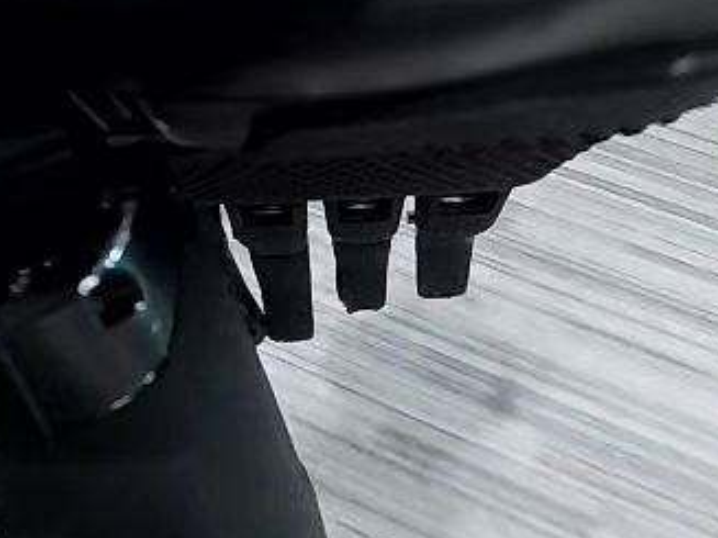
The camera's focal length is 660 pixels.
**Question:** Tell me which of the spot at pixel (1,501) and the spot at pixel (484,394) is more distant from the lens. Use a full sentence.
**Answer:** Of the two, the spot at pixel (1,501) and the spot at pixel (484,394), the farther is the spot at pixel (484,394).

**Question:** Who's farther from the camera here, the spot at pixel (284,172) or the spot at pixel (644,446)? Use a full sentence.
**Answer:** Seen from the camera, of the spot at pixel (284,172) and the spot at pixel (644,446) the further one is the spot at pixel (644,446).

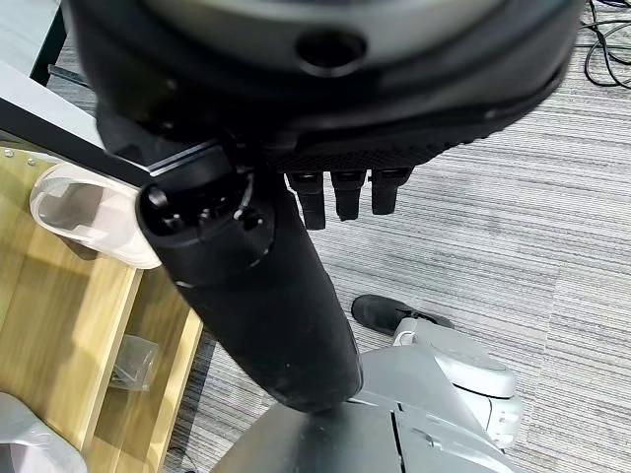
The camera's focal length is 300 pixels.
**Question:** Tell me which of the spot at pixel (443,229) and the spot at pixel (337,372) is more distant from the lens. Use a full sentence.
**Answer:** Of the two, the spot at pixel (443,229) and the spot at pixel (337,372), the farther is the spot at pixel (443,229).

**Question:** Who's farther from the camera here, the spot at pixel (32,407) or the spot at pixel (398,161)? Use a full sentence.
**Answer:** Seen from the camera, of the spot at pixel (32,407) and the spot at pixel (398,161) the further one is the spot at pixel (32,407).

